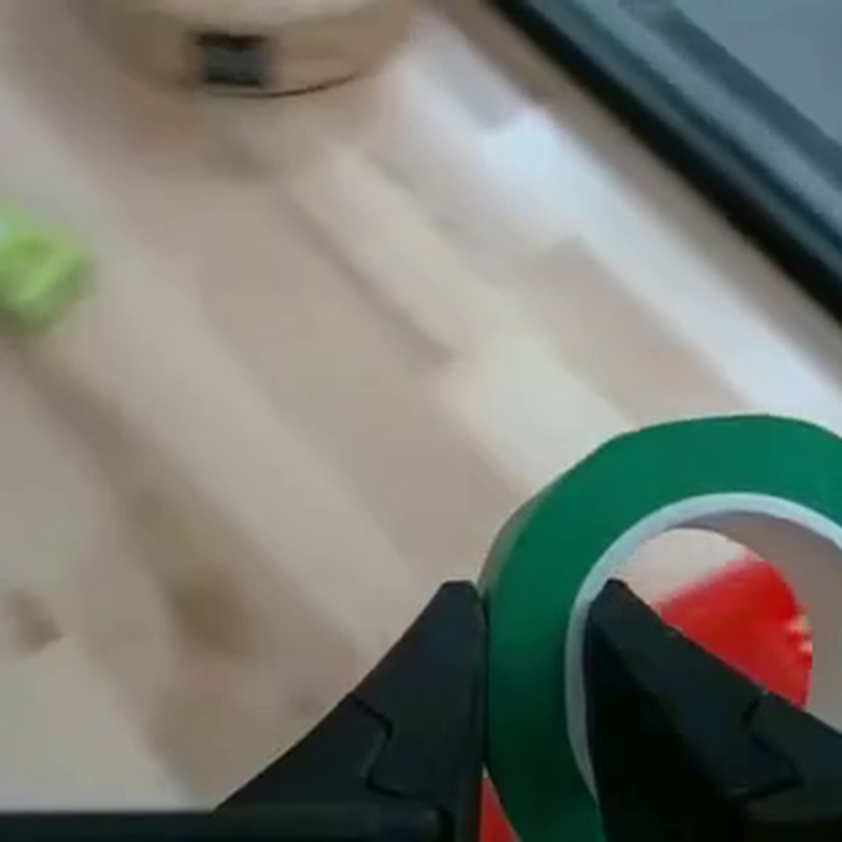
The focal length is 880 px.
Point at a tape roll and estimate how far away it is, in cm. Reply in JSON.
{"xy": [225, 44], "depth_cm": 30.6}
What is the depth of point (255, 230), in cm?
30.0
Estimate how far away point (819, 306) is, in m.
0.320
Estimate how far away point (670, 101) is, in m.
0.333
